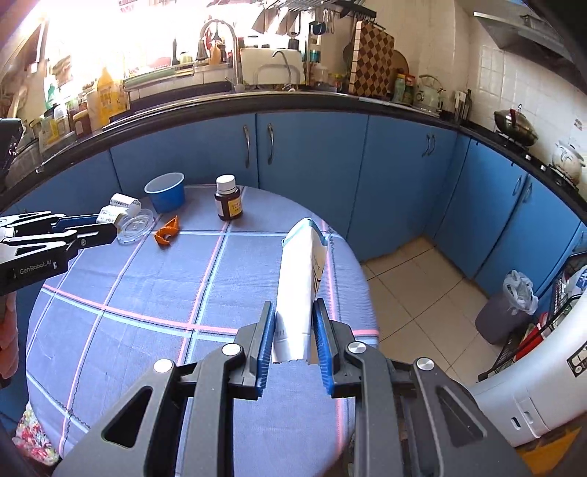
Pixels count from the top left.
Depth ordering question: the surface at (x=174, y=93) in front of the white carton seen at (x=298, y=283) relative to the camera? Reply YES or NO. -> NO
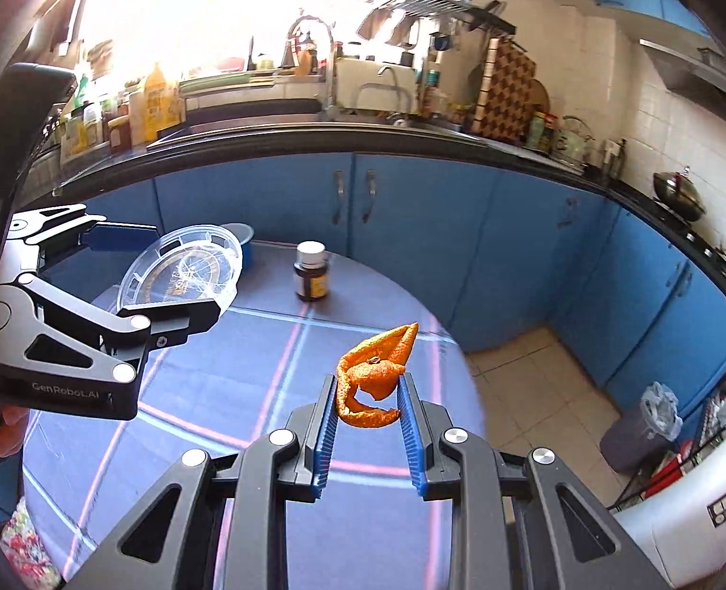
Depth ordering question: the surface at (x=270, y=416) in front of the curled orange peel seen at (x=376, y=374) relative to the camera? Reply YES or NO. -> NO
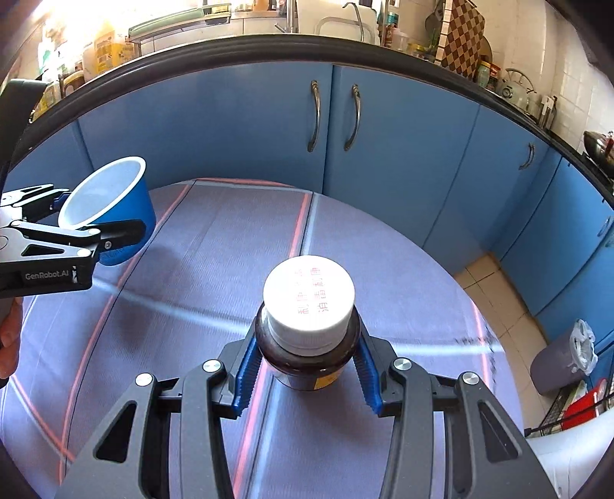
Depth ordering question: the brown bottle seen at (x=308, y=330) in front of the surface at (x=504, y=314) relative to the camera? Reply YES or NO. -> YES
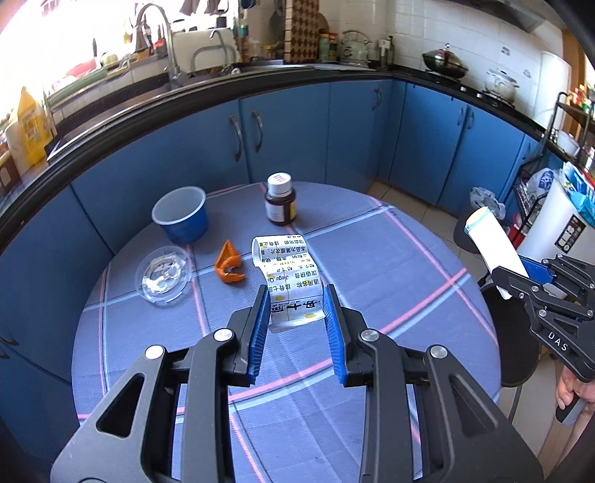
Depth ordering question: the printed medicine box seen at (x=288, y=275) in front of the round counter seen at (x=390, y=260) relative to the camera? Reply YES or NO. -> YES
